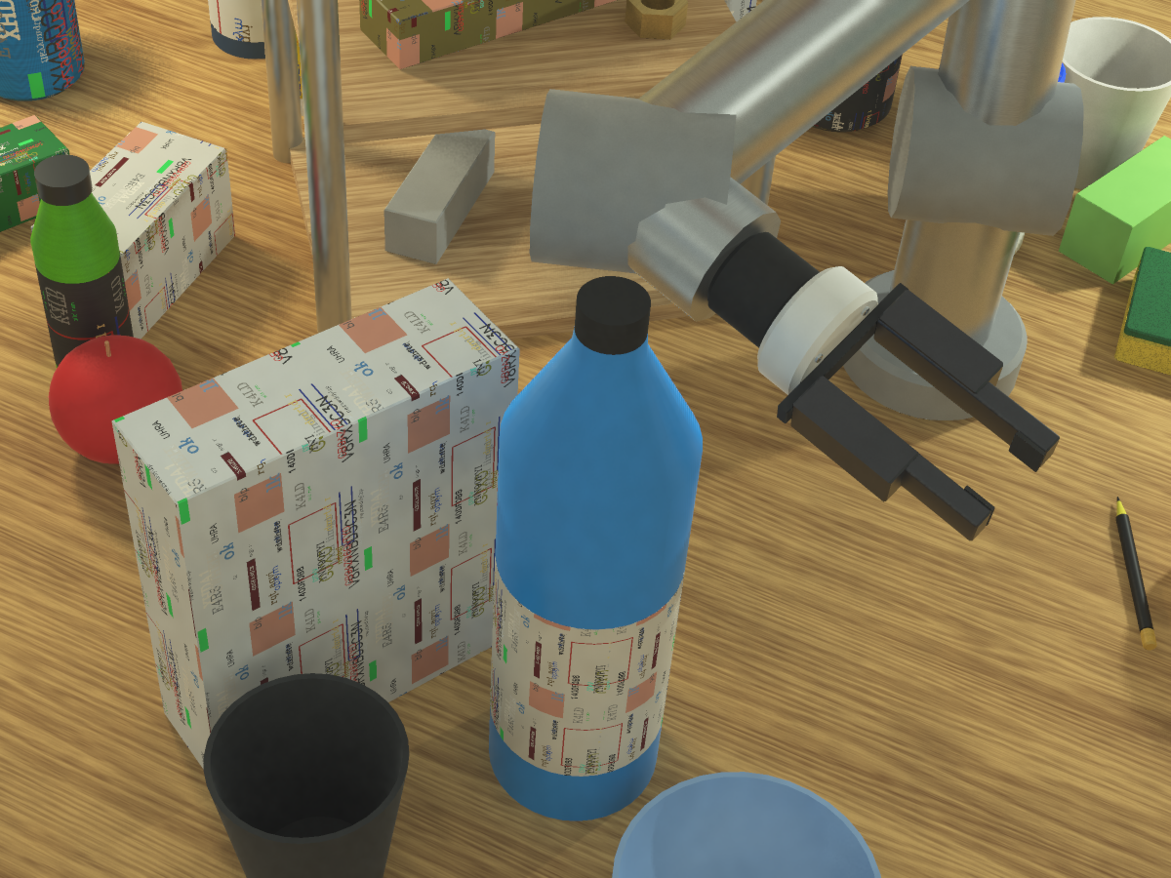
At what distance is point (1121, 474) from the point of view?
1.120 meters

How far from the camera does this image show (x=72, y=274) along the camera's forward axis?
1045 mm

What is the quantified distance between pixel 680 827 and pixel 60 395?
42.8cm

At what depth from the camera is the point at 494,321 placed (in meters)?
1.166

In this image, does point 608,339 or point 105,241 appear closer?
point 608,339

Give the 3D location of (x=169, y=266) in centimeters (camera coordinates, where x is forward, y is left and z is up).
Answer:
(115.7, 26.3, 10.9)

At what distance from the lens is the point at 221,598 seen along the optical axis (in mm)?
827

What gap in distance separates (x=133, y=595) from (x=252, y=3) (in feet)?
1.715

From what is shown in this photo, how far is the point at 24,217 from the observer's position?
122.3 centimetres

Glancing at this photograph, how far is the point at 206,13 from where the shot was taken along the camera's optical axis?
141.4cm

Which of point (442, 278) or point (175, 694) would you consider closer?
point (175, 694)

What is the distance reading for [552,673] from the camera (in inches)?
33.15

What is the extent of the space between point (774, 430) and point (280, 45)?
1.378 feet

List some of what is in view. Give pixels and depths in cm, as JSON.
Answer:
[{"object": "box", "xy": [323, 508], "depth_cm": 83.2}, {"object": "bottle", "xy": [76, 259], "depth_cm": 103.9}]

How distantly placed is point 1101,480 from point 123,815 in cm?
60.3

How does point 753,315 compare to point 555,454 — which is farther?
point 753,315

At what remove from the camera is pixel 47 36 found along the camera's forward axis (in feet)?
4.222

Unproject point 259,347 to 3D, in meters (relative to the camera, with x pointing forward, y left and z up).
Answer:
(1.155, 0.206, 0.058)
